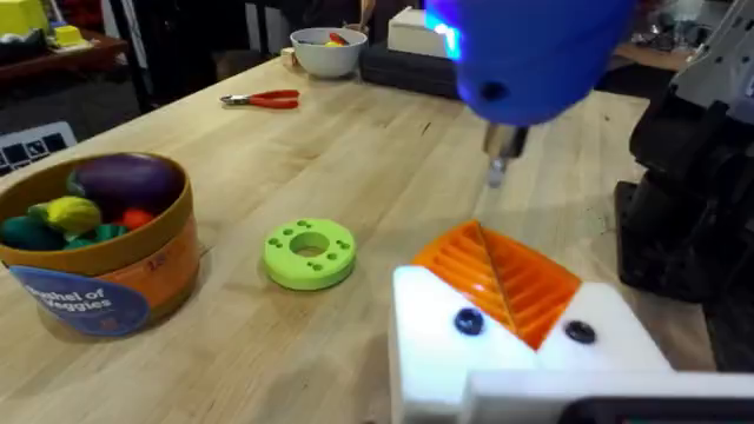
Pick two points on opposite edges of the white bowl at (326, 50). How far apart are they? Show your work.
Real size: about 12.4 cm
Edges: (295, 53), (359, 53)
Size in pixels = 359 - 295 = 64 px
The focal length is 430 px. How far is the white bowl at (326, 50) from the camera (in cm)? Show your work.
Distance from the camera = focal length * real size / size in pixels = 430 * 12.4 / 64 = 83.3 cm
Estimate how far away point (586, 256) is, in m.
0.444
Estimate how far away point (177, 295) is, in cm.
35.2
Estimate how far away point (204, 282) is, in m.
0.392
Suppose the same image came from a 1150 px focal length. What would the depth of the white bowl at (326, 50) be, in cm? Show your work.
Distance from the camera = focal length * real size / size in pixels = 1150 * 12.4 / 64 = 222.8 cm
